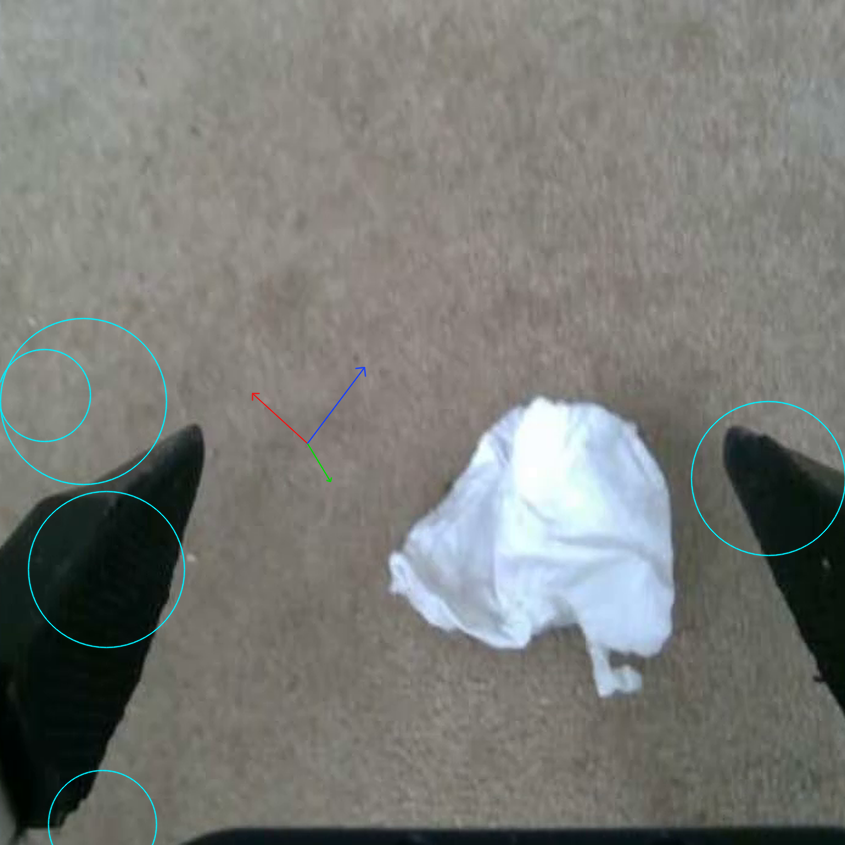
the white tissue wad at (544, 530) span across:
8.4 cm.
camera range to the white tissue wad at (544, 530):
21.1 cm.
